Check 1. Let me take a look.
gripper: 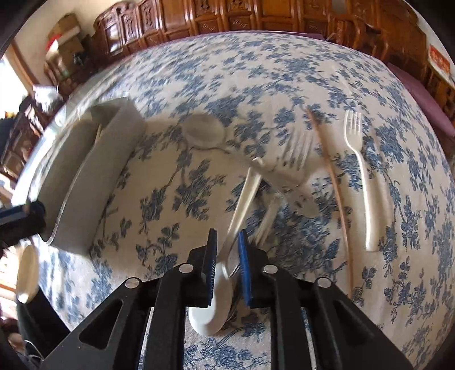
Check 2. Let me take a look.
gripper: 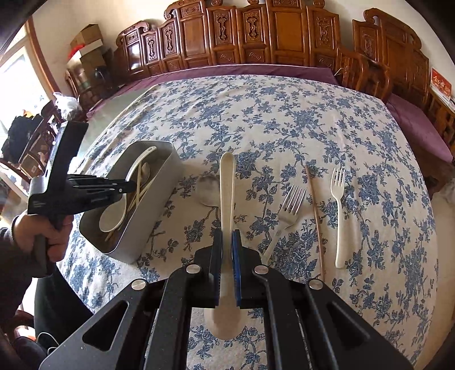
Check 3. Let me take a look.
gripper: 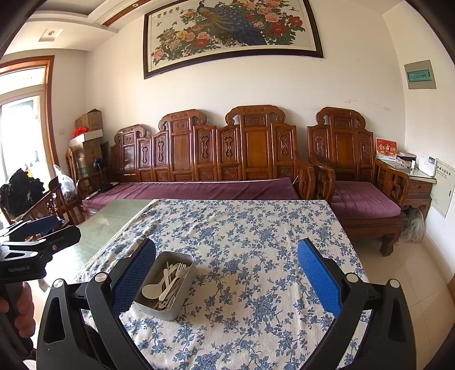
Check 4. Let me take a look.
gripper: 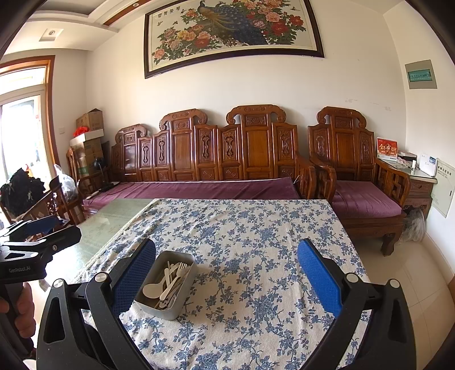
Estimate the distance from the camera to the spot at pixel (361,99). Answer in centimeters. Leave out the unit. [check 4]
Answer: 110.5
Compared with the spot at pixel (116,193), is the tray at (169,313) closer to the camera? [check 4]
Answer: yes
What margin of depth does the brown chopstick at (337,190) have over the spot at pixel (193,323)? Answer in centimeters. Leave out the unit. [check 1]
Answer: 3.6
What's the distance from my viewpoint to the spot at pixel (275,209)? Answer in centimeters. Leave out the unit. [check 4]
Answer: 79.0
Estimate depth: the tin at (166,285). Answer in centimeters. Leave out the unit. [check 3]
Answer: 42.1
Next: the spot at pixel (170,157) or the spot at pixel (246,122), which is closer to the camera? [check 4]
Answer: spot at pixel (246,122)
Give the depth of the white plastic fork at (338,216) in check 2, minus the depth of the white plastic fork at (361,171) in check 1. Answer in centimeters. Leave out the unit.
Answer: 7.5
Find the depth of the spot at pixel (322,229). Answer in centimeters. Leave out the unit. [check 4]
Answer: 60.6
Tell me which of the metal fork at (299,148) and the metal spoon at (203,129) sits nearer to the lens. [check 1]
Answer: metal fork
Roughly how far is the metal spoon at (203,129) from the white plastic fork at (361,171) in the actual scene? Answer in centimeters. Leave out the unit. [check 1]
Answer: 17.6
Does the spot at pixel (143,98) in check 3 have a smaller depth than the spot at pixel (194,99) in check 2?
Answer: no
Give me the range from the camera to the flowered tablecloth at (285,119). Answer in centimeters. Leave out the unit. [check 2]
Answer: 35.2
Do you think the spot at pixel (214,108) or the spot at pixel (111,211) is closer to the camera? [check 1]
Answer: spot at pixel (111,211)
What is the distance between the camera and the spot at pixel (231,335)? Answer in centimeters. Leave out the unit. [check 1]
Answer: 9.9
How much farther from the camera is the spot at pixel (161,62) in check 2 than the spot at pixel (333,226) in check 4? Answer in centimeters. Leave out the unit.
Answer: 55.3
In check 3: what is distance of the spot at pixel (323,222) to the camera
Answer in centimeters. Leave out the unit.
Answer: 65.1
